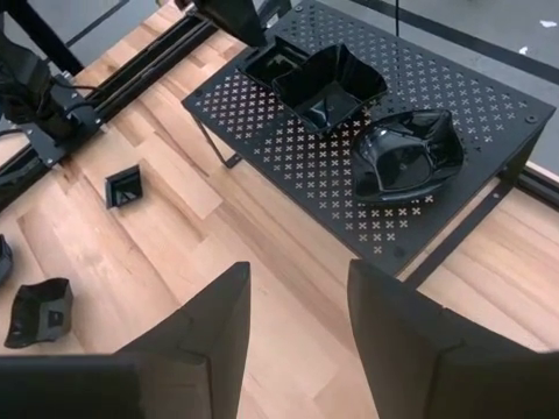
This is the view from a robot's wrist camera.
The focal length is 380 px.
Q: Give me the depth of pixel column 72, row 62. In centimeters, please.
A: 141 cm
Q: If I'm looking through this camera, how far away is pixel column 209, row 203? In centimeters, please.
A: 55 cm
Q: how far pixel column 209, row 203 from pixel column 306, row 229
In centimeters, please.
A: 15 cm
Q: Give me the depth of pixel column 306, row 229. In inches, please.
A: 19 in
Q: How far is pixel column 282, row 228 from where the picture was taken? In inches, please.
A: 20 in
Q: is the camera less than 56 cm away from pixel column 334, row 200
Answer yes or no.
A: Yes
